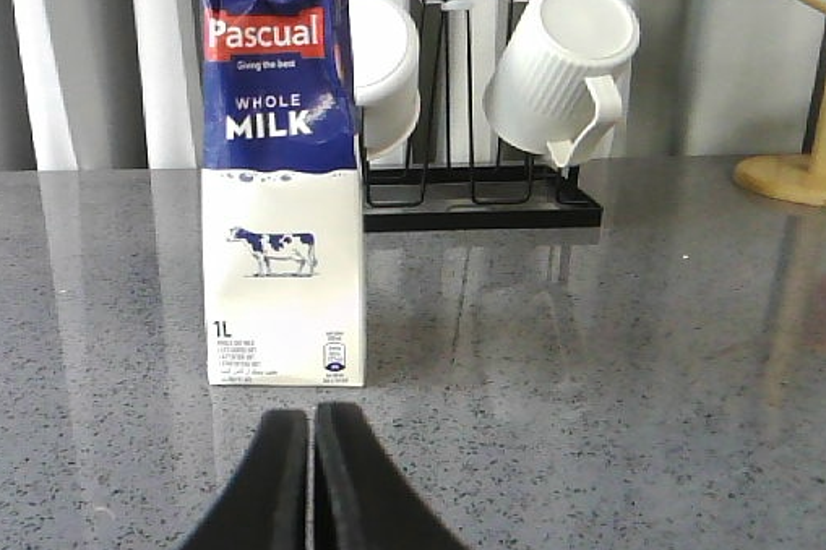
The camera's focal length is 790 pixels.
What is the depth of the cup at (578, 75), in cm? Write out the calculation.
Actual size ~ 8.3 cm
Edges: (508, 43), (619, 94)
Apparent size = sqrt((619 - 508)**2 + (94 - 43)**2) = 122 px
Depth = focal length * actual size / apparent size = 790 * 8.3 / 122 = 53.7 cm
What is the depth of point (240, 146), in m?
0.326
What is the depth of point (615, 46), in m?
0.512
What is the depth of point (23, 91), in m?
0.779
